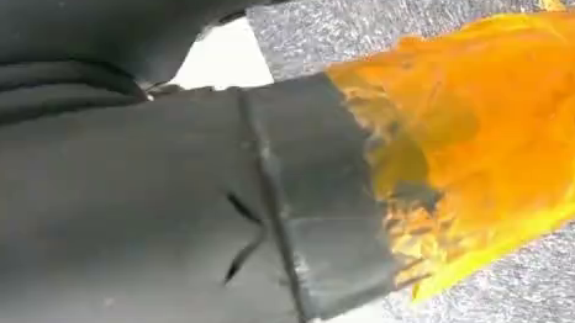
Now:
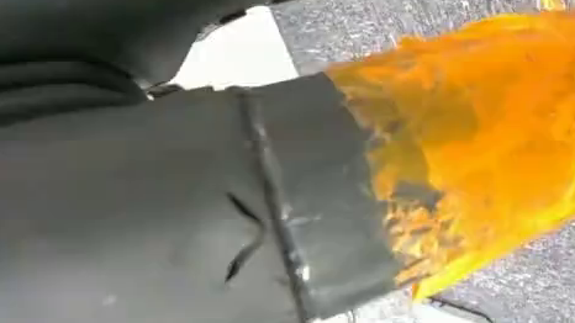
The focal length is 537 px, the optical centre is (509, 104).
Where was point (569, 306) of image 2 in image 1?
out of view
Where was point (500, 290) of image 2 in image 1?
out of view
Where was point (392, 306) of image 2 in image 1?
out of view
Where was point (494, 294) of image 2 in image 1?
out of view
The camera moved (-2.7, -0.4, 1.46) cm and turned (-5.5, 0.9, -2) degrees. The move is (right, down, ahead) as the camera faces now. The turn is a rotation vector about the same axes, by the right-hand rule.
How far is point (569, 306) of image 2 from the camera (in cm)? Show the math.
Same point in image 1: out of view, so can't triangulate
Depth ≈ 95.8 cm
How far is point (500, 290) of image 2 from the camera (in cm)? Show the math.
Same point in image 1: out of view, so can't triangulate
Depth ≈ 106.1 cm
